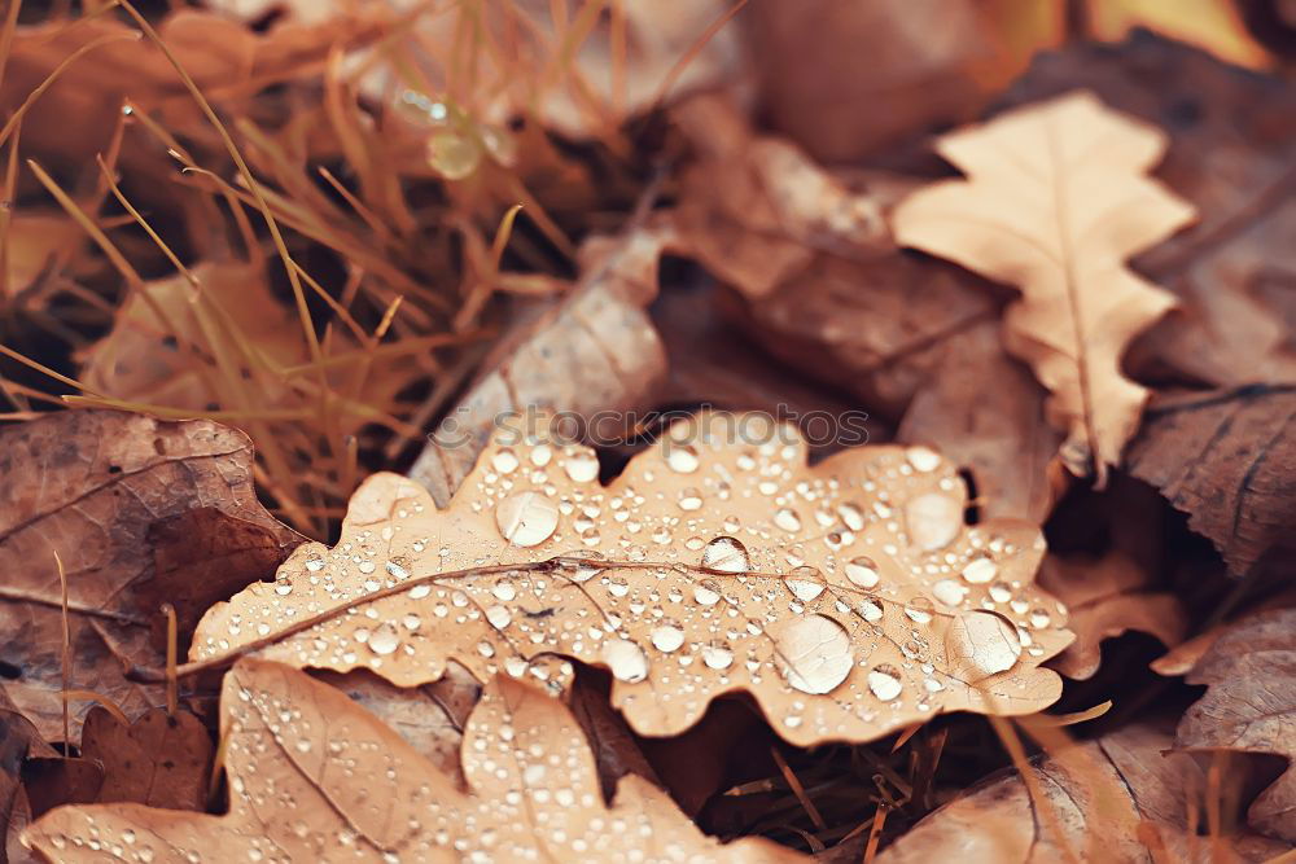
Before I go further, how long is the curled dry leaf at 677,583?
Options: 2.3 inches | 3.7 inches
3.7 inches
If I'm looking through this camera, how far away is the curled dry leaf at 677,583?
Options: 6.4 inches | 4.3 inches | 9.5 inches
6.4 inches
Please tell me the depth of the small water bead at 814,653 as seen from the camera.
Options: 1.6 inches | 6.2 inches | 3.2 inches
6.2 inches
